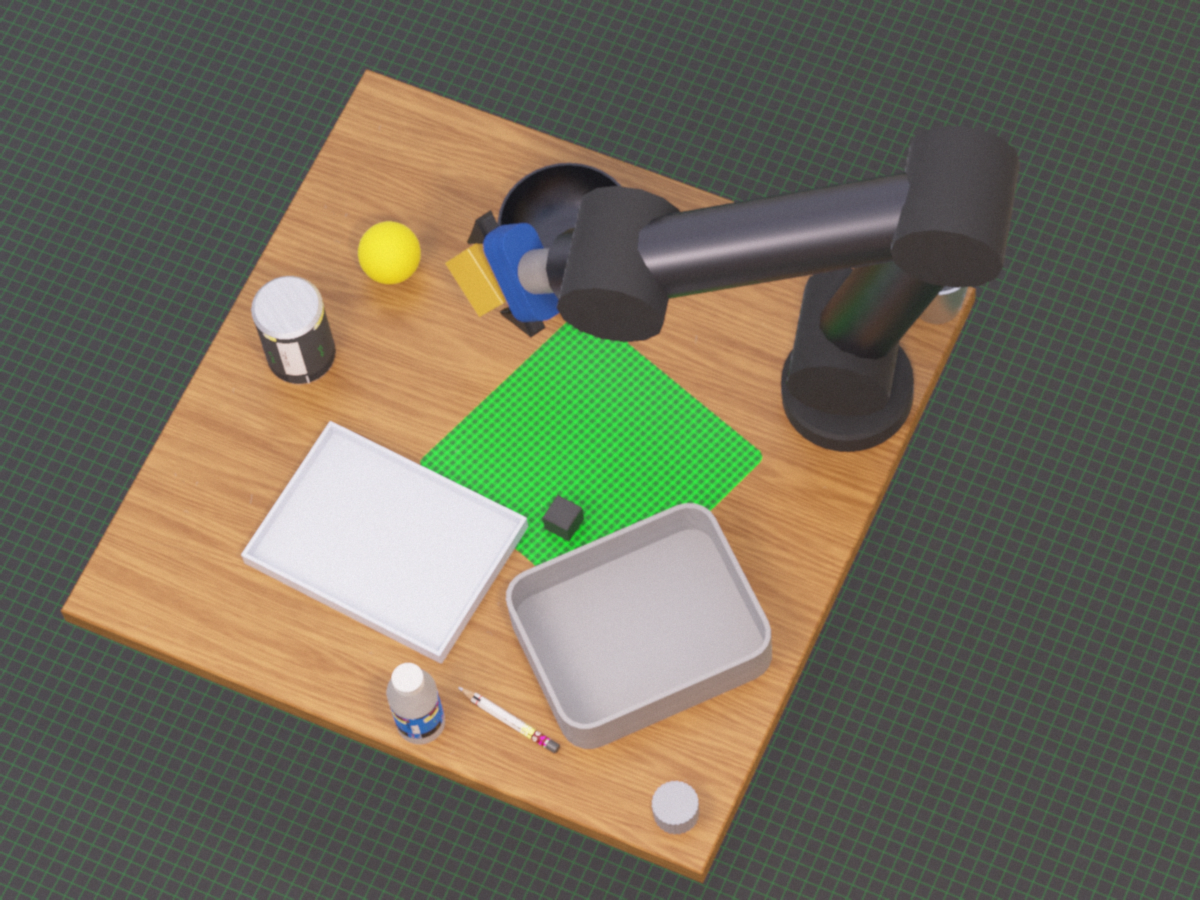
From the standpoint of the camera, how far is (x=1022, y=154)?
16.046 feet

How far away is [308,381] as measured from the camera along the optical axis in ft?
12.313

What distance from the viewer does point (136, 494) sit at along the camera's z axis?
3.716 meters

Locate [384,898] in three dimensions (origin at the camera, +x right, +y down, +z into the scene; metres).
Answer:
(-0.271, 0.564, 4.473)

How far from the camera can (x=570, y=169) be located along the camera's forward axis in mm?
3808

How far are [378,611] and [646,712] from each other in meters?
0.307

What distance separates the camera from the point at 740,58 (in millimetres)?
4992

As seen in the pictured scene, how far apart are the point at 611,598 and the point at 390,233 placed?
1.531ft

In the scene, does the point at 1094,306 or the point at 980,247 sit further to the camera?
the point at 1094,306

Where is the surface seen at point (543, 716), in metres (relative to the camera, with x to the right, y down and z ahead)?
(-0.057, 0.268, 3.572)

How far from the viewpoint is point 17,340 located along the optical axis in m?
4.871

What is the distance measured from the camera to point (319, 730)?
4581 millimetres

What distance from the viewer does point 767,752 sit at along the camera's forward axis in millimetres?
4525

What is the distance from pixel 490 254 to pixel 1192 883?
55.24 inches

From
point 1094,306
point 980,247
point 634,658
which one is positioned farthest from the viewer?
point 1094,306

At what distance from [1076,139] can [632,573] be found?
1.513 meters

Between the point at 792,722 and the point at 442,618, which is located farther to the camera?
the point at 792,722
